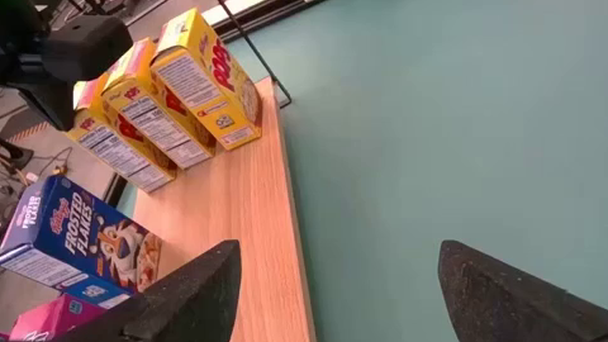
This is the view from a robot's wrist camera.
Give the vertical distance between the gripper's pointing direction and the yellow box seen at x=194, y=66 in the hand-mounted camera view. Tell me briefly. A correction of 1.3 inches up.
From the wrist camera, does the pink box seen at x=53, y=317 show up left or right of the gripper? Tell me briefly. Looks like left.
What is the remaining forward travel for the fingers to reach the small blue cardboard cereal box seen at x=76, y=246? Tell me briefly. Something like 7.3 inches.
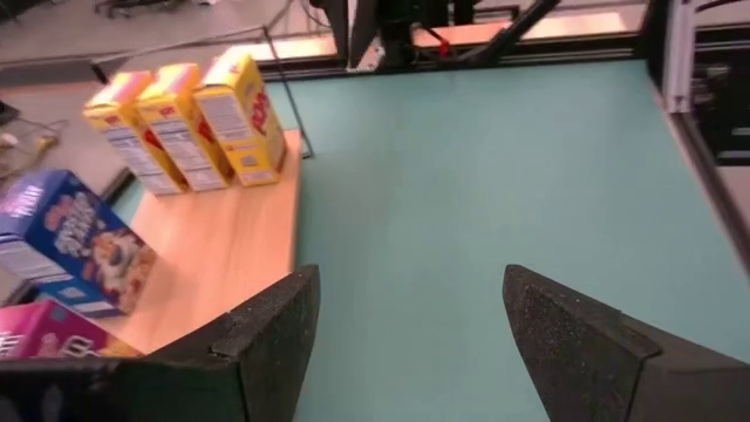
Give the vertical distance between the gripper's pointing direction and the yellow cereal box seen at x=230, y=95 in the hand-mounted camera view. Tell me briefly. A correction of 1.6 inches up.
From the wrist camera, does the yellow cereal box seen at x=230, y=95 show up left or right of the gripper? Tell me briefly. Looks like left.
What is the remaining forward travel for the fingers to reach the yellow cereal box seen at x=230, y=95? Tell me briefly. Something like 10.7 inches.
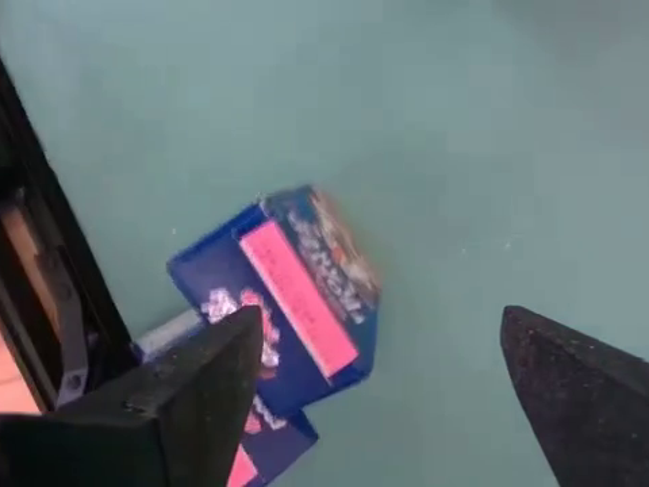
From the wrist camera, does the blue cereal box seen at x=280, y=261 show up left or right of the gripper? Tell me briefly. Looks like left.
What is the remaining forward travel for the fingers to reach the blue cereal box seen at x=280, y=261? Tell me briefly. Something like 1.6 inches.
